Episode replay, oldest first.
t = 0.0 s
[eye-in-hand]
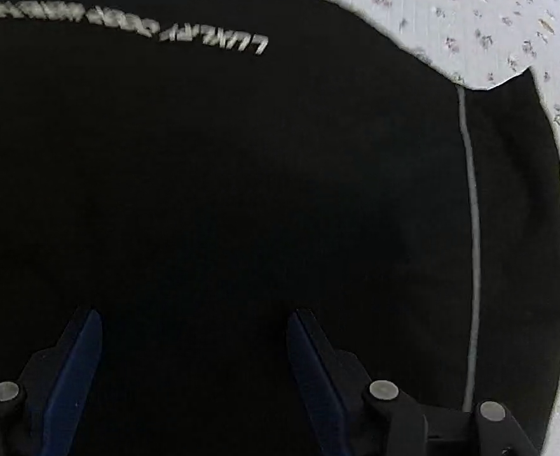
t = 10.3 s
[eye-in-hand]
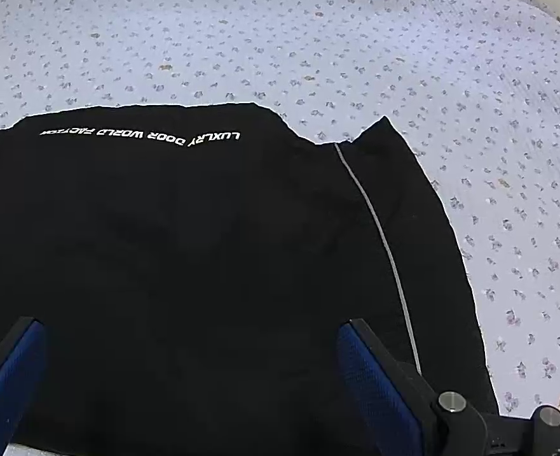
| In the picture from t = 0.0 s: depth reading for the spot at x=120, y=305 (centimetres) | 11.7 |
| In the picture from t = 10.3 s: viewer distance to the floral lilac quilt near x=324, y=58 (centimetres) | 57.1 |
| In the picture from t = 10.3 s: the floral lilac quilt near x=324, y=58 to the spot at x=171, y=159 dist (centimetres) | 41.3 |
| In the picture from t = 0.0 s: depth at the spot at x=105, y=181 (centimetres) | 12.7 |
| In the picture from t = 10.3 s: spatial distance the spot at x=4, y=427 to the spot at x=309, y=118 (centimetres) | 44.1 |
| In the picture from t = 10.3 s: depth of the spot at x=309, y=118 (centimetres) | 45.6 |
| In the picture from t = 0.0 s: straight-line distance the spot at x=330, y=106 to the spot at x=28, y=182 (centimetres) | 12.2 |
